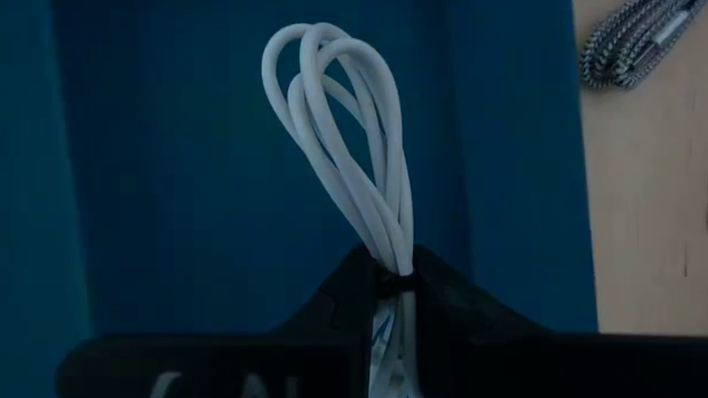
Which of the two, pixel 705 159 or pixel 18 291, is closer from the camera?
pixel 18 291

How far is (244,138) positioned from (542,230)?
0.392 feet

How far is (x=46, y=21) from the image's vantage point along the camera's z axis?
15.2cm

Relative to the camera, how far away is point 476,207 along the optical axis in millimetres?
155

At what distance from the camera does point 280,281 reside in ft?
0.518

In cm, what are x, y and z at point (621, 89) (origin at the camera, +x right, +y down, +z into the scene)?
(12.0, -4.9, 16.2)

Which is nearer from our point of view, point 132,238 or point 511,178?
point 511,178

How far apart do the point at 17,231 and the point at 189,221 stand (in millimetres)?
57

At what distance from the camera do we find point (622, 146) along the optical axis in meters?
0.162

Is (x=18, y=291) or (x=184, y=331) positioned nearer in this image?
(x=18, y=291)

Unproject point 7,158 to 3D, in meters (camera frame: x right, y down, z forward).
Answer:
(-0.124, -0.015, 0.134)

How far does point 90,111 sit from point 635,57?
230 millimetres

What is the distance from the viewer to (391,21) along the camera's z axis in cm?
15.9

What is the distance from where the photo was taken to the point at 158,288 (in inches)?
6.15

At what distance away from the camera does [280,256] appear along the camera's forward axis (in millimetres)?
158

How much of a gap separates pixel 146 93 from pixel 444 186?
132 mm

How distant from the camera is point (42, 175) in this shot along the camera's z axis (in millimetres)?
146

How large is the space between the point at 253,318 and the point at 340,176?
95 mm

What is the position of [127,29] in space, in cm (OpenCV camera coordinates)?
(-9.5, -7.2, 15.7)

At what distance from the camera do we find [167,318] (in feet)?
0.513

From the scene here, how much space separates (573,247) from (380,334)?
57 millimetres
